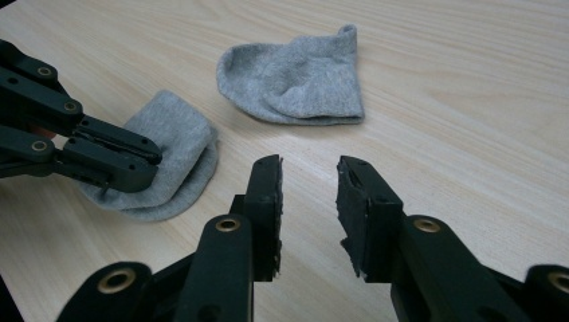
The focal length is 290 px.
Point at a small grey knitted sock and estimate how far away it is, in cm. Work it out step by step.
Position in the image: (289, 82)
Opposite edges: (218, 85), (355, 74)
Apparent span = sqrt((355 - 218)^2 + (85 - 74)^2) = 137 px
True span: about 8.9 cm
Distance from the camera = focal length * true span / apparent span = 290 * 8.9 / 137 = 18.8 cm
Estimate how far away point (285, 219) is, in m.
0.155
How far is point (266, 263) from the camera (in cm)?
7.6
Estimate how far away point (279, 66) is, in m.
0.195
